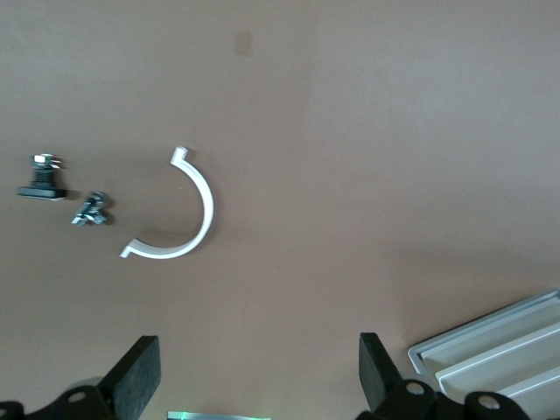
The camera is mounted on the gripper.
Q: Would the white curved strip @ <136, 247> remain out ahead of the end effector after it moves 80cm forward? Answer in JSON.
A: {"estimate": false}
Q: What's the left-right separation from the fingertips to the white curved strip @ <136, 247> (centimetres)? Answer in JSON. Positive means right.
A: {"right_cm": -21.8}
